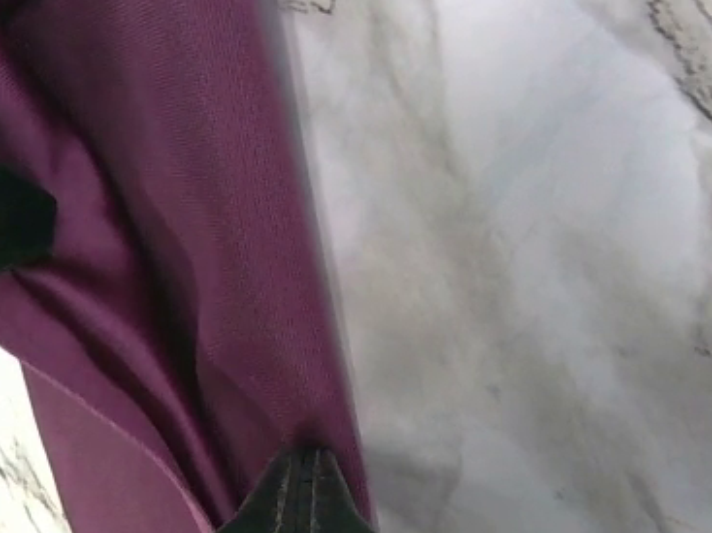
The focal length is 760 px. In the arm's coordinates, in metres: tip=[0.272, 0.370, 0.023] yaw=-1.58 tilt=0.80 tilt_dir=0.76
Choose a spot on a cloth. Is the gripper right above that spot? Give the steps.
Cloth: pixel (80, 35)
Where the gripper would land: (326, 456)
Offset right in the image: about -0.042 m
Offset up in the image: about 0.080 m
Image right, in the arm's axes = (cos(yaw), sin(yaw)) = (cos(-1.58), sin(-1.58)) = (-0.009, -1.000)
Image up, in the arm's axes = (-sin(yaw), cos(yaw)) = (1.000, -0.009)
Move = offset right * image right + offset up * image up = -0.042 * (-0.009, -1.000) + 0.080 * (1.000, -0.009) = (0.080, 0.041) m
New position = tip + move = (0.272, 0.370) + (0.080, 0.041) = (0.352, 0.411) m
Distance to move = sqrt(0.080^2 + 0.041^2) = 0.090 m
Lined up (within 0.02 m)? 0.090 >= 0.02, so no
